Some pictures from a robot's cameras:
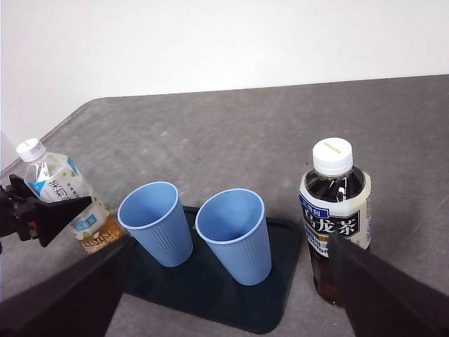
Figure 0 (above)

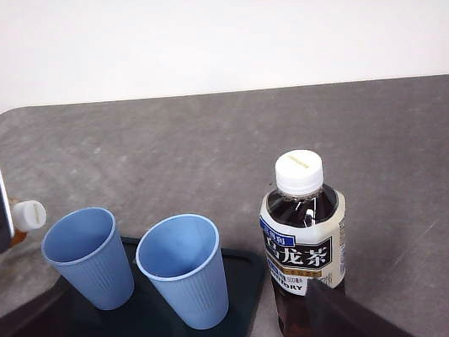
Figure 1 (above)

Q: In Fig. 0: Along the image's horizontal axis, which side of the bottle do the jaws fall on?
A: left
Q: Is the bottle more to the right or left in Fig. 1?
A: right
